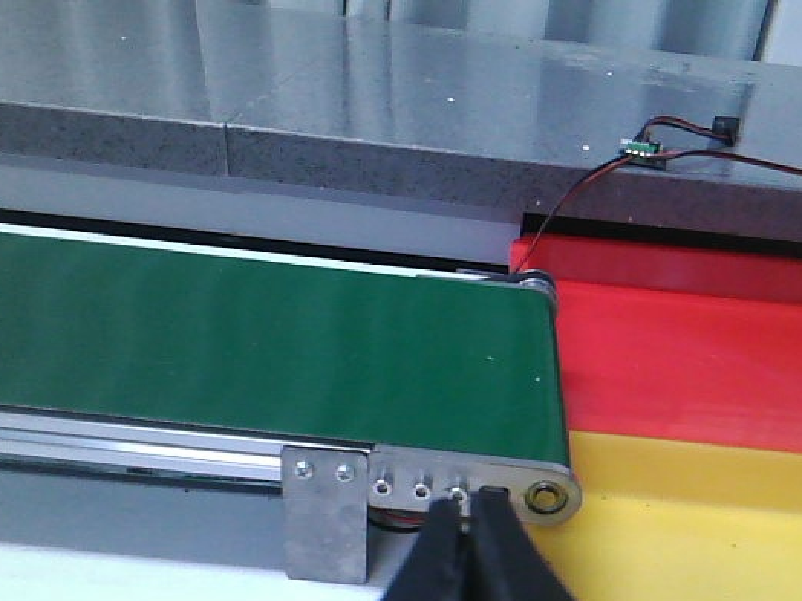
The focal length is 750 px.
Input: When the metal bracket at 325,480 is moved to the red tray at 689,344, does it go right or left in the photo?
Output: Right.
Input: Can you confirm whether the metal bracket is wider than 6 cm?
Output: No.
Input: If the red tray at 689,344 were pushed to the metal bracket, would it move closer to the viewer or farther from the viewer?
Output: Closer.
Input: The metal bracket is the goal: which vertical direction on screen gets the red tray at 689,344 there?
Output: Down.
